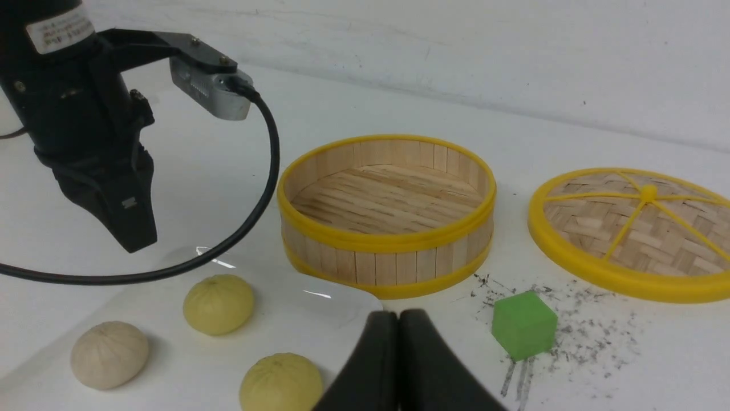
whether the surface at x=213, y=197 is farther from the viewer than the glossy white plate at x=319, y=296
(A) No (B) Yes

(B) Yes

